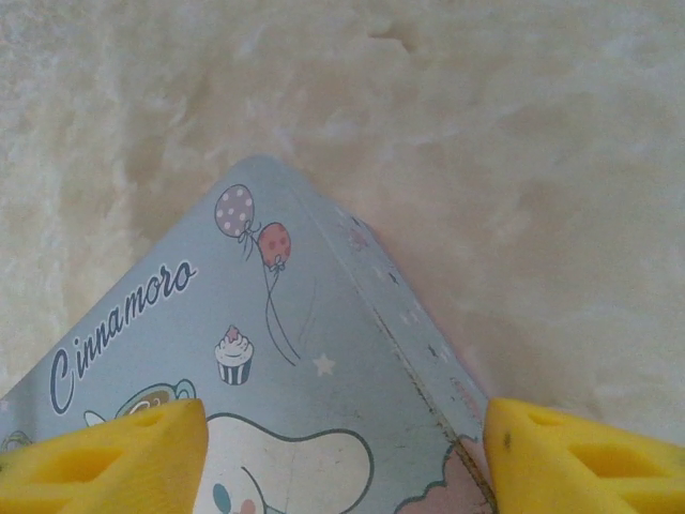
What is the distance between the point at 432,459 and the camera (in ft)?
0.30

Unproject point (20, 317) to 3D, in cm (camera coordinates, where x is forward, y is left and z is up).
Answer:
(31.2, 24.2, -4.2)

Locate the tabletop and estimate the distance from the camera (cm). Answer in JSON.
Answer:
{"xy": [482, 129], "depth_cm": 17.7}

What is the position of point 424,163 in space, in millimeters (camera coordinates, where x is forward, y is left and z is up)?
(186, -36, 43)

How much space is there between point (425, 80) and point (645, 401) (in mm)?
153

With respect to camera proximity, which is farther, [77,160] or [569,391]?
[77,160]

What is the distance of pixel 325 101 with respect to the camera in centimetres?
21.7

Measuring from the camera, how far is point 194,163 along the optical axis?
0.833 feet

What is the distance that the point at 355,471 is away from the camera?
10.0cm

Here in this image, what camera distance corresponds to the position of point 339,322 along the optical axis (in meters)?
0.11

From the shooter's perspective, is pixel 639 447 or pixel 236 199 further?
pixel 236 199

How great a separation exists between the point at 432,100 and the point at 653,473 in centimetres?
16.5

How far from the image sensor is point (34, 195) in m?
0.33

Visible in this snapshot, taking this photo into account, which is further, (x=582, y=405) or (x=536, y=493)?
(x=582, y=405)

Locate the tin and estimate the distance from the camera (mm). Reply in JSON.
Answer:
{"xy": [268, 353], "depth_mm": 117}

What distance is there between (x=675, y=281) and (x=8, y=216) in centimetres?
44.3

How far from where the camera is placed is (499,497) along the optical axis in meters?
0.09

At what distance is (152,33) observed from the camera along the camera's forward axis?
297 mm

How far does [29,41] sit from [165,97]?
0.720 ft
